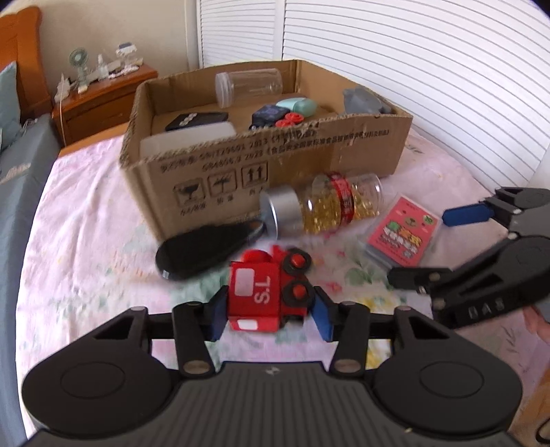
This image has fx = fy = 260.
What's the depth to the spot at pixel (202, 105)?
Seen from the camera, the spot at pixel (202, 105) lies at a depth of 35 centimeters.
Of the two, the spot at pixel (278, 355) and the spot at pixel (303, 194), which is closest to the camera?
The nearer to the camera, of the spot at pixel (278, 355) and the spot at pixel (303, 194), is the spot at pixel (278, 355).
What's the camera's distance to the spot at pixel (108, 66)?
The estimated depth of the spot at pixel (108, 66) from the camera is 83 centimeters.
